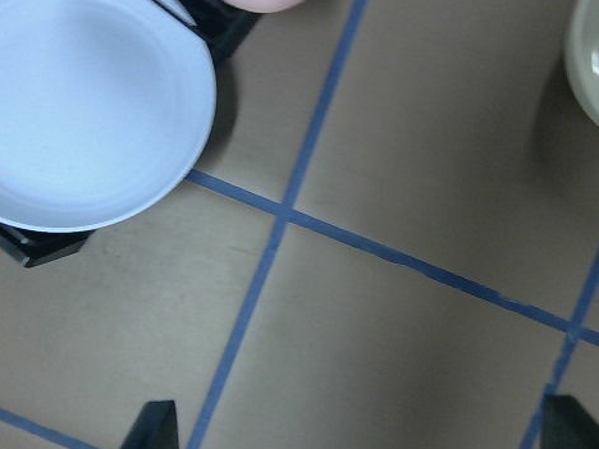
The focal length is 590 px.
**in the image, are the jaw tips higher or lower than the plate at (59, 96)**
Lower

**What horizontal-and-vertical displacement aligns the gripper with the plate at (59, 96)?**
Left by 0.203 metres, up by 0.101 metres

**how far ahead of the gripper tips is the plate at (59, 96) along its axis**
Approx. 0.298 metres

